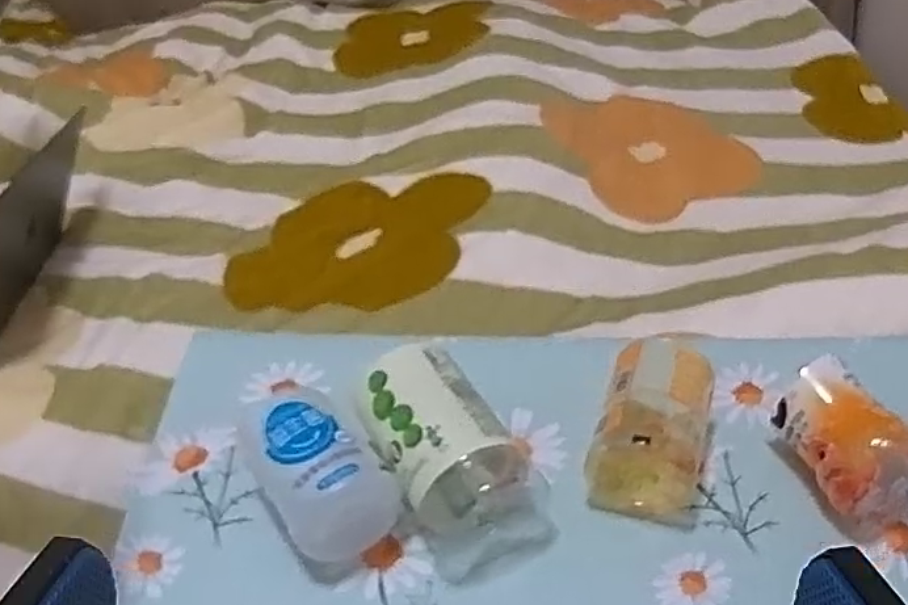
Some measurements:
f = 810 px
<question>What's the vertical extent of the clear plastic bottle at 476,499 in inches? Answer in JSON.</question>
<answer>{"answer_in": 2.4}</answer>
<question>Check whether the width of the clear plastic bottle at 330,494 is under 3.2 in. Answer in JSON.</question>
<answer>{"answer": true}</answer>
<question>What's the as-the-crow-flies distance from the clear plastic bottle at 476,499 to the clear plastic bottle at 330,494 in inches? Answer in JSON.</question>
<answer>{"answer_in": 2.7}</answer>
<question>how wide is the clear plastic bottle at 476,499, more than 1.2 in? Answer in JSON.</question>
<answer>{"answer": true}</answer>
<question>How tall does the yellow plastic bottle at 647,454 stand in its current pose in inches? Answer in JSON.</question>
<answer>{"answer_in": 2.3}</answer>
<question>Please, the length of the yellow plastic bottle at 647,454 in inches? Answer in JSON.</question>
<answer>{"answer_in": 3.7}</answer>
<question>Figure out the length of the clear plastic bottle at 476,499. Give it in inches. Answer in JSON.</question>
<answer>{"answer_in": 4.9}</answer>
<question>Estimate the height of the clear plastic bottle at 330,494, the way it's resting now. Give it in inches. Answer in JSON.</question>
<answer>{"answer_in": 2.4}</answer>
